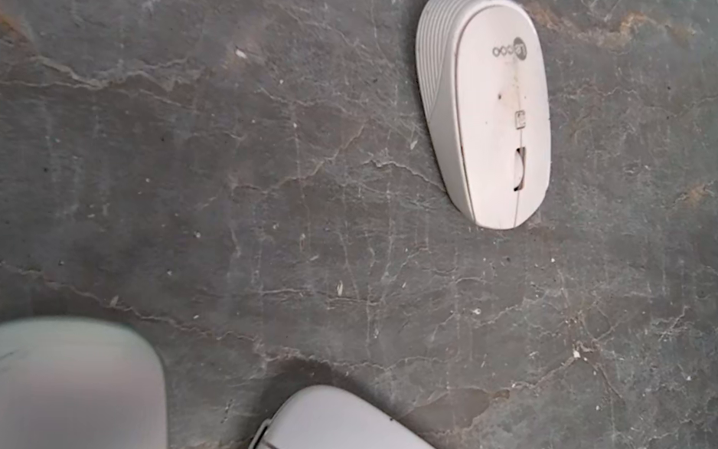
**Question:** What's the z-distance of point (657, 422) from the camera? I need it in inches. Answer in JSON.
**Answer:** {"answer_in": 11.4}

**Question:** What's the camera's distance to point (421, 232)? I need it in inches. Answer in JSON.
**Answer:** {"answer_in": 8.6}

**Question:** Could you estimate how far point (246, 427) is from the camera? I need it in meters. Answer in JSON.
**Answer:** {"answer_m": 0.171}

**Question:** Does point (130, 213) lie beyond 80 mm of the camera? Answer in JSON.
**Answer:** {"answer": true}

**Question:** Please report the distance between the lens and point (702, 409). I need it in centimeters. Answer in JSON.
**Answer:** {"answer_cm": 31.5}

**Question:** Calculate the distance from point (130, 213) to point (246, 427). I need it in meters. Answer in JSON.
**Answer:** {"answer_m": 0.076}

